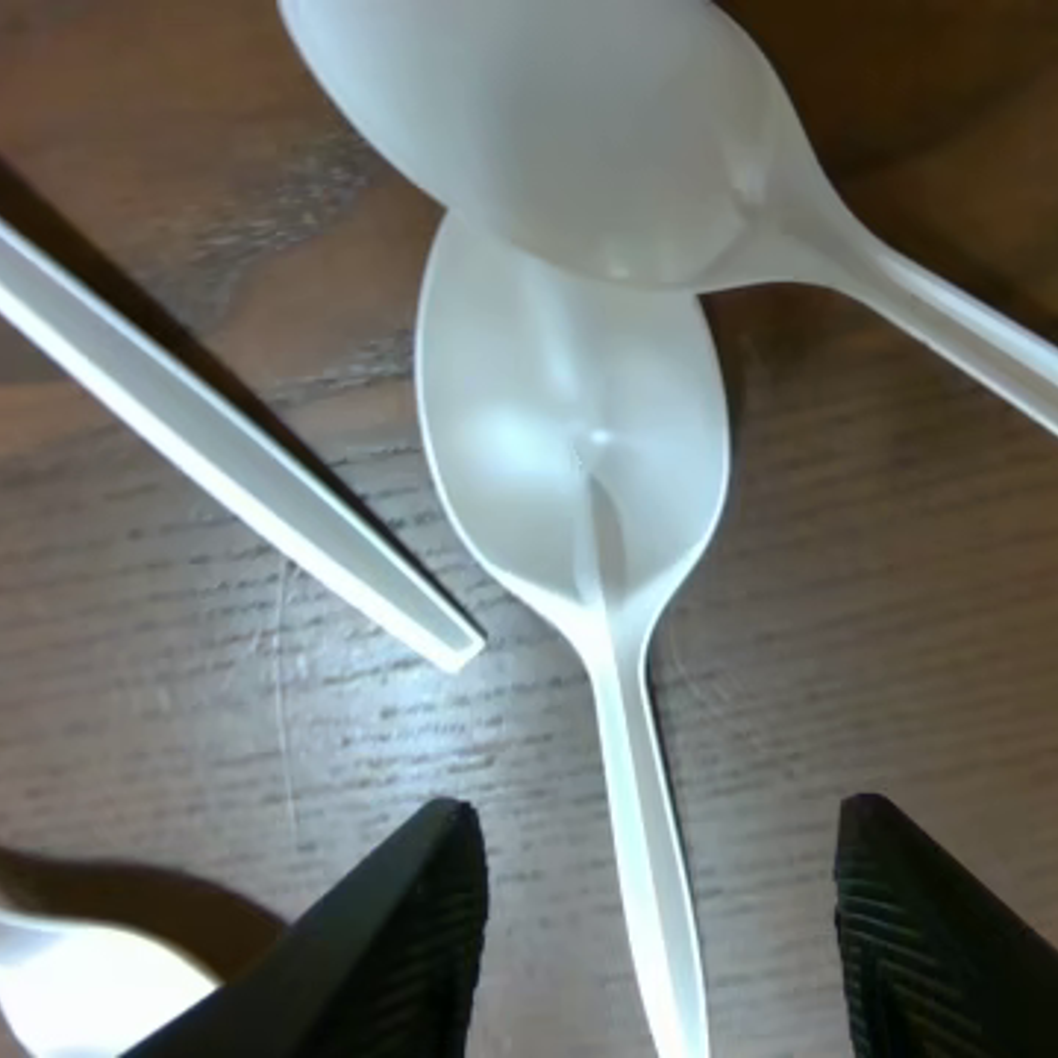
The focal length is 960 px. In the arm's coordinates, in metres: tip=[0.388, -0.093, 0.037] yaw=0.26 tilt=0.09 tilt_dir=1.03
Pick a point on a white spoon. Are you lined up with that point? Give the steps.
White spoon: pixel (571, 386)
Where the gripper would land: (623, 640)
Offset right in the picture ≈ -0.006 m
Offset up in the picture ≈ 0.039 m
Picture right, in the arm's axes = (cos(yaw), sin(yaw)) = (cos(0.26), sin(0.26)) = (0.966, 0.257)
Picture up, in the arm's axes = (-sin(yaw), cos(yaw)) = (-0.257, 0.966)
Move = offset right × picture right + offset up × picture up = -0.006 × (0.966, 0.257) + 0.039 × (-0.257, 0.966) = (-0.016, 0.036) m
Goal = tip + move = (0.388, -0.093) + (-0.016, 0.036) = (0.372, -0.057) m
Distance to move = √((-0.016)² + 0.036²) = 0.039 m
Lined up (within 0.02 m)? 0.039 ≥ 0.02, so no
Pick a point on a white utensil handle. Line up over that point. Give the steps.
White utensil handle: pixel (119, 365)
Where the gripper would land: (623, 640)
Offset right in the picture ≈ -0.064 m
Offset up in the picture ≈ 0.042 m
Picture right, in the arm's axes = (cos(yaw), sin(yaw)) = (cos(0.26), sin(0.26)) = (0.966, 0.257)
Picture up, in the arm's axes = (-sin(yaw), cos(yaw)) = (-0.257, 0.966)
Move = offset right × picture right + offset up × picture up = -0.064 × (0.966, 0.257) + 0.042 × (-0.257, 0.966) = (-0.073, 0.024) m
Goal = tip + move = (0.388, -0.093) + (-0.073, 0.024) = (0.315, -0.069) m
Distance to move = √((-0.073)² + 0.024²) = 0.077 m
Lined up to begin with (within 0.02 m)? 0.077 ≥ 0.02, so no
